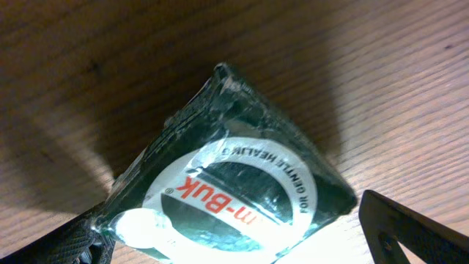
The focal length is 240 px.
Prompt: Depth reading at the green packet? [cm] Leave out the unit.
Response: 7.3

Prompt: How far vertically does the green packet sit from the gripper's forward line, in the gripper's own frame? [cm]
Response: up 2.4

